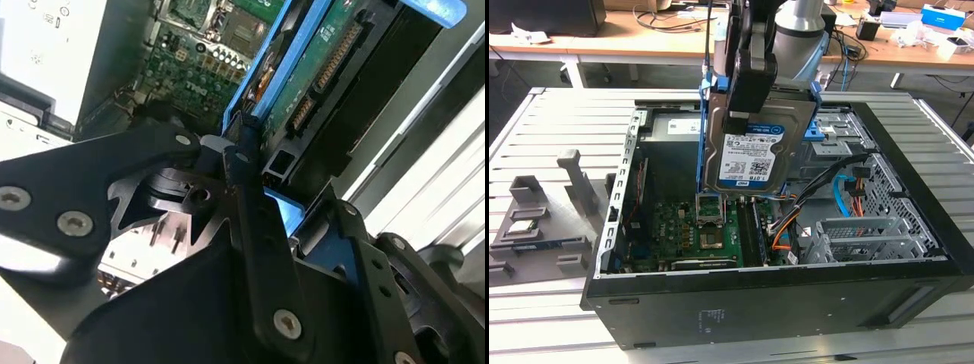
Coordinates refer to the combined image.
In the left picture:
Input: From the camera's point of view, is the point at (307, 34) or the point at (243, 220) farther away?
Output: the point at (307, 34)
Input: Give me the depth of the disk at (322, 56).
Output: 117mm
Input: am i right that the point at (462, 335) is further from camera than the point at (199, 81)
Output: nope
Input: Could you check which is nearer to the camera, the point at (372, 4) or the point at (46, 246)?
Output: the point at (46, 246)
Input: What distance separates the point at (84, 312) from the camera?
Output: 65mm
Input: So how far is the point at (462, 335) from the disk at (322, 56)?
Output: 90mm
